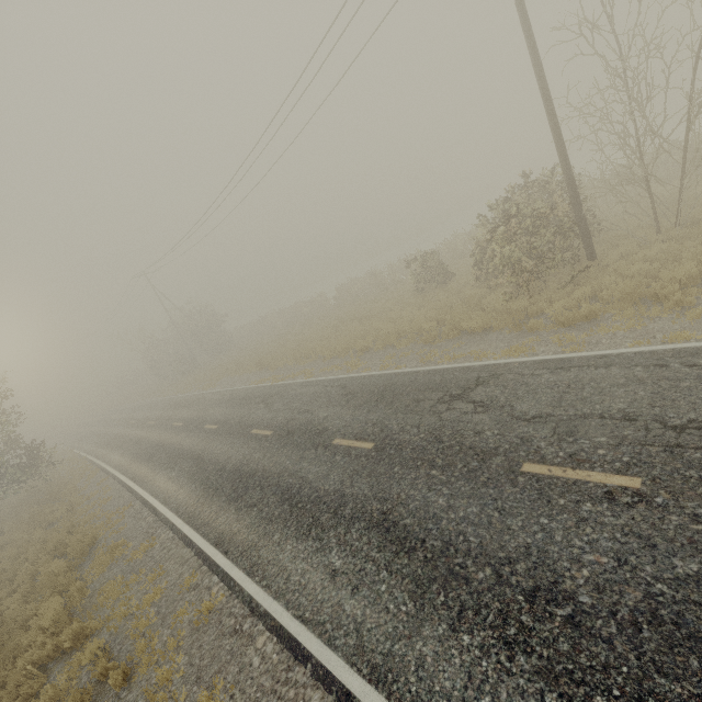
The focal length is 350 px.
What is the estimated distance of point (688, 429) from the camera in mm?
4871

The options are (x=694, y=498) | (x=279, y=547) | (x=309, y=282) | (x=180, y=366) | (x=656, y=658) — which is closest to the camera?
(x=656, y=658)

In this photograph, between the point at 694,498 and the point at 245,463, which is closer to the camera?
the point at 694,498

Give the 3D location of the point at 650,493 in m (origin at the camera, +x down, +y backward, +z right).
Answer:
(1.76, -4.35, 3.72)

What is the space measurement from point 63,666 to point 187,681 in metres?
3.96

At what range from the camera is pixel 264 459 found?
10.5 metres

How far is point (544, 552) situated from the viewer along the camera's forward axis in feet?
14.3

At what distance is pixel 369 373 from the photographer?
12961 millimetres

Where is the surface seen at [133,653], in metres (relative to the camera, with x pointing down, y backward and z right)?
(5.64, -6.55, -4.07)

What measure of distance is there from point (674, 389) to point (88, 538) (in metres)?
16.2

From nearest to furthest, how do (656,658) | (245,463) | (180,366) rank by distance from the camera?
(656,658) < (245,463) < (180,366)

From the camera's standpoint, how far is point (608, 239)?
1358cm

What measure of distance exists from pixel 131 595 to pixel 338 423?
629 cm

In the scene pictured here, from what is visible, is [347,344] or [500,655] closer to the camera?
[500,655]

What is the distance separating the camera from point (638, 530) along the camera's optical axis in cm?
406

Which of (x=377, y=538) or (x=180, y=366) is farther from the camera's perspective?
(x=180, y=366)

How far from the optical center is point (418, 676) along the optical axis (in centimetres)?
392

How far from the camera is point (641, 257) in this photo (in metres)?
10.1

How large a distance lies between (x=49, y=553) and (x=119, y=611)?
24.5 ft

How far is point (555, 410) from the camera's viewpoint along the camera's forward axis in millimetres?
6445
